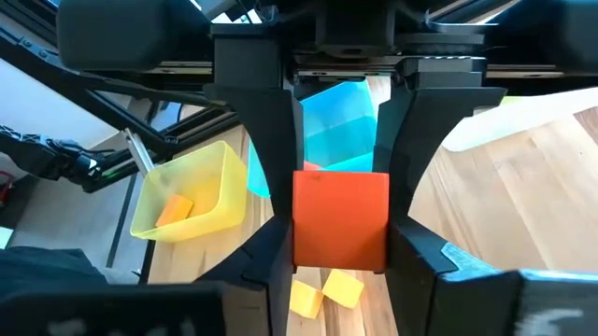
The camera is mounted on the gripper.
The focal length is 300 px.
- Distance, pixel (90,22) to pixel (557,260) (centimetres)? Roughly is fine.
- 37 centimetres
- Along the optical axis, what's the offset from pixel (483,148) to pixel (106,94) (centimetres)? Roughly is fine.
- 18 centimetres
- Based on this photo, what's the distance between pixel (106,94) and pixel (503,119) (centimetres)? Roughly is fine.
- 61 centimetres
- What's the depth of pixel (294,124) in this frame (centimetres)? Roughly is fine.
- 11 centimetres
